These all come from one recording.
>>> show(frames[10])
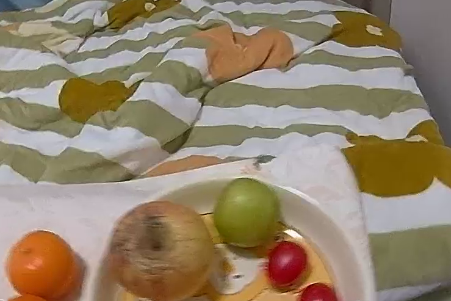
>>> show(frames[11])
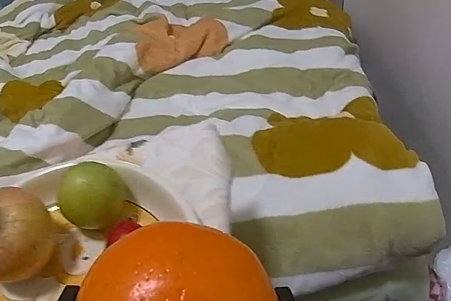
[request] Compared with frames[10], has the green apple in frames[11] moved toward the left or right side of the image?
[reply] Left.
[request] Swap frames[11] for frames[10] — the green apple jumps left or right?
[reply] Right.
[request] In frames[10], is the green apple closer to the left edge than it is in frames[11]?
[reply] No.
